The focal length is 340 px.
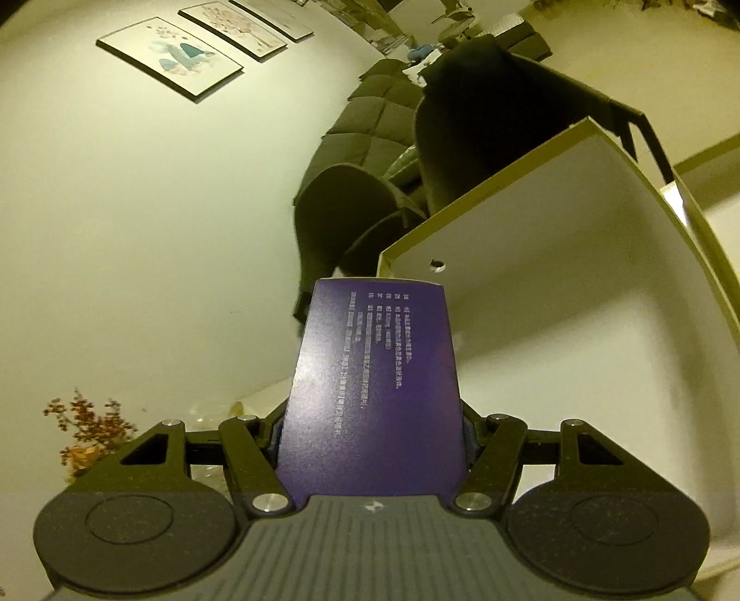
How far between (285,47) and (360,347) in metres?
2.566

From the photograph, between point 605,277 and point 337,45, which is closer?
point 605,277

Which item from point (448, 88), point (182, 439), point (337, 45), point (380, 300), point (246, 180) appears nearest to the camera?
point (182, 439)

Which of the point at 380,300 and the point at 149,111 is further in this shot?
the point at 149,111

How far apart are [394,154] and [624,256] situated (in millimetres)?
1460

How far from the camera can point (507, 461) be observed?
70mm

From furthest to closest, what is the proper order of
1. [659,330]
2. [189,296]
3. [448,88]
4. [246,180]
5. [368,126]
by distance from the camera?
[368,126], [246,180], [189,296], [448,88], [659,330]

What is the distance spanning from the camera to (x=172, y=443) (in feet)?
0.233

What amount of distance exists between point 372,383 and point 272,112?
5.816 ft

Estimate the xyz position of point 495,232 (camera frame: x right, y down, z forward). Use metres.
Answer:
(0.113, -0.082, 0.300)

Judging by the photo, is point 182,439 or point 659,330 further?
point 659,330

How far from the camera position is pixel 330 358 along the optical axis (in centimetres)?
10.6

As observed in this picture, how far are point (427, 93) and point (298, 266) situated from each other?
0.777 metres

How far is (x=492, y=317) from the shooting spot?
340mm

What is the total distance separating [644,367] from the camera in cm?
19.8

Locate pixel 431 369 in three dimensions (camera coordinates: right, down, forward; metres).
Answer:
(0.018, 0.015, 0.105)

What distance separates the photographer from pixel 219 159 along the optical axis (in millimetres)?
1127

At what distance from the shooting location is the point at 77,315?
0.636m

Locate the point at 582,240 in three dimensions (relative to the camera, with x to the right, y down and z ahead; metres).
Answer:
(0.204, -0.078, 0.287)

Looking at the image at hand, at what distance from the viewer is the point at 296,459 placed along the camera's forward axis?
0.085 metres

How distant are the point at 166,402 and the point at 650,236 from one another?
0.969 meters

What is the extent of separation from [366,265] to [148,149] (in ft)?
3.074

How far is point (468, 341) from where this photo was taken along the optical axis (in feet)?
1.146
